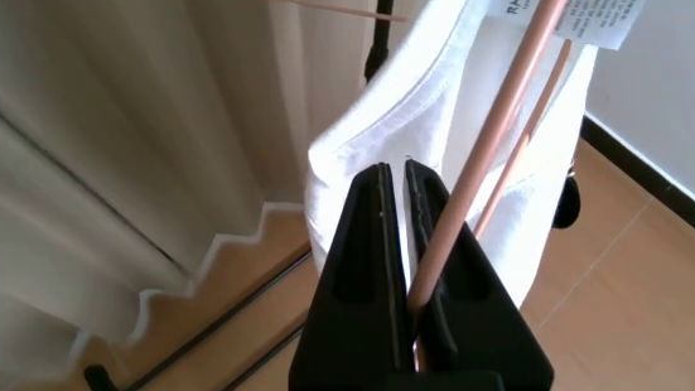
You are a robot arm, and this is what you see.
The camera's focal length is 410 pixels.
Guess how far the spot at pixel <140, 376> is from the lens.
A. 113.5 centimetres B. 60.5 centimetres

A

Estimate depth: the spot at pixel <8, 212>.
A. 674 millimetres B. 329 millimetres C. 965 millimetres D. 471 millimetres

A

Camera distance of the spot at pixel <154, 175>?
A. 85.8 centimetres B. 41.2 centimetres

A

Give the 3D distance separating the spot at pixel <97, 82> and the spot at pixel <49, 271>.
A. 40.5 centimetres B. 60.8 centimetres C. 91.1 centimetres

A

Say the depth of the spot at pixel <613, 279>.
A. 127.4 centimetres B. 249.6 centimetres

A

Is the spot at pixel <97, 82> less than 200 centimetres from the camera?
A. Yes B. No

A

